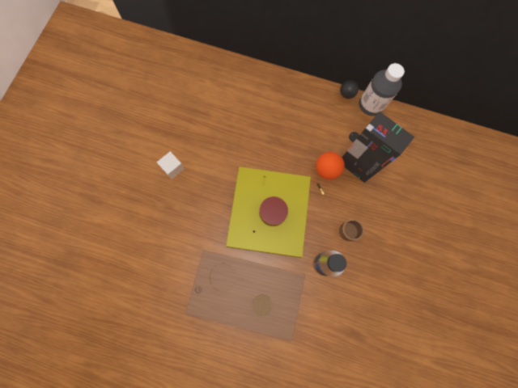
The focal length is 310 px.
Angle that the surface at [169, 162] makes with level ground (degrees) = 0
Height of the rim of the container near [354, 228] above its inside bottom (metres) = 0.027
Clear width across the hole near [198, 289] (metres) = 0.013
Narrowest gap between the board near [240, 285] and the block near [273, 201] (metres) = 0.016
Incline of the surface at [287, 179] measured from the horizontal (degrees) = 0
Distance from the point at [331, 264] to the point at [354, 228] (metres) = 0.144
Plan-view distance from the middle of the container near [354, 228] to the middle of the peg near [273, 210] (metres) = 0.158
